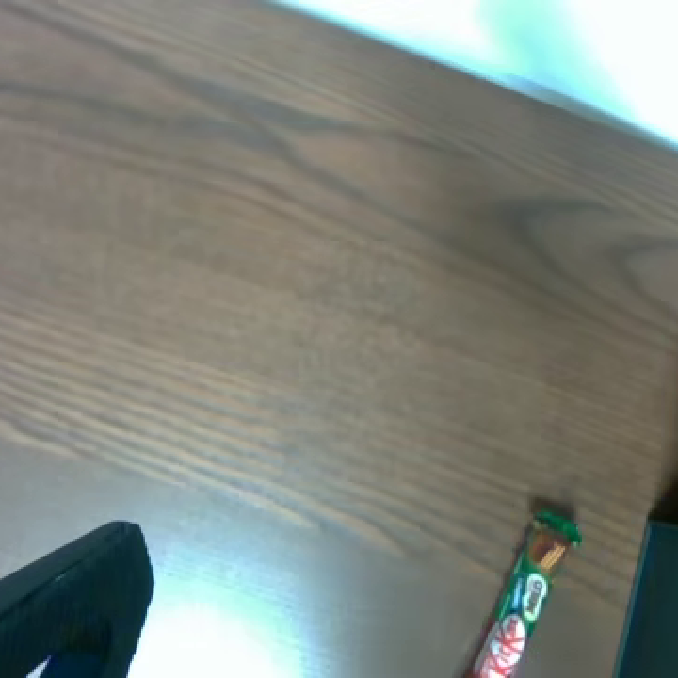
In the photo, does the green wrapper at pixel column 552, row 537 appear to the left of the hand? nope
would 30 centimetres of forward travel leave the gripper short of the green wrapper at pixel column 552, row 537 nope
